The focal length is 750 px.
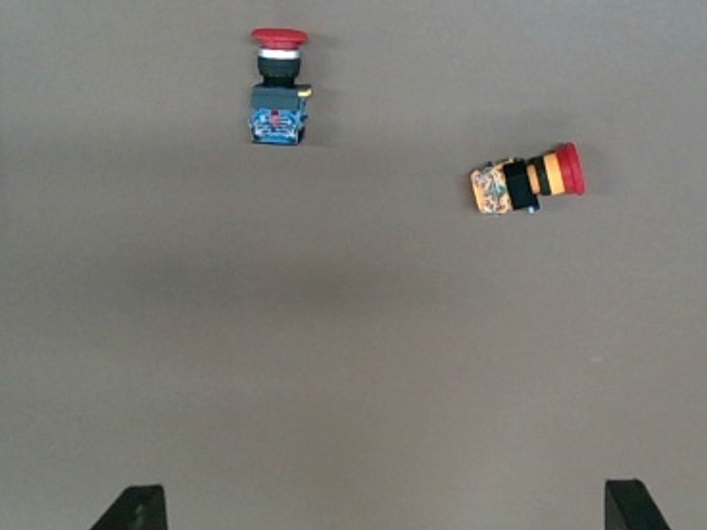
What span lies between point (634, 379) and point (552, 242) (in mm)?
131

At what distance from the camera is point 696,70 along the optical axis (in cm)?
49.6

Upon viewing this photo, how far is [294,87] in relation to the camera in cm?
52.2

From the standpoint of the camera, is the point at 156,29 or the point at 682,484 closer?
the point at 156,29

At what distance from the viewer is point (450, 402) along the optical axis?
59.6cm

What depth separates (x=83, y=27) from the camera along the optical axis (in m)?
0.55

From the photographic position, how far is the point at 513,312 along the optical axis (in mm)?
567

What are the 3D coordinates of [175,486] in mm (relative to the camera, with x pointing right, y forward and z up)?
(-147, 651, -185)

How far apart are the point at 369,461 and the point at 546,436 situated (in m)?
0.15

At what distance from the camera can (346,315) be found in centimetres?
58.6

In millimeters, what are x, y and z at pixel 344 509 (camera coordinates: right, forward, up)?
(-6, 638, -205)

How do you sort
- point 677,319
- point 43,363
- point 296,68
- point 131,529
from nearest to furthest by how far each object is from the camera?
point 131,529 < point 296,68 < point 677,319 < point 43,363

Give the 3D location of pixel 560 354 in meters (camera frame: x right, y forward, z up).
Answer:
(0.162, 0.572, -0.070)

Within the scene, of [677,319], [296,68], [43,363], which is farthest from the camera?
[43,363]

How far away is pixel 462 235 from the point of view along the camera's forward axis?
554 millimetres

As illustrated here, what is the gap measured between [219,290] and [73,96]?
0.18 metres

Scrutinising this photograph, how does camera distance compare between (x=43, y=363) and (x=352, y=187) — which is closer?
(x=352, y=187)

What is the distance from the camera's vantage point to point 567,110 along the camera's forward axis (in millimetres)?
517

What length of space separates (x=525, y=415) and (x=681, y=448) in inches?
5.11

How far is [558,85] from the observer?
512 millimetres

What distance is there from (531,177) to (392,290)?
0.14 m

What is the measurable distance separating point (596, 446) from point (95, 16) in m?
0.50

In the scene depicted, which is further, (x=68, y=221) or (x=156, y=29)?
(x=68, y=221)
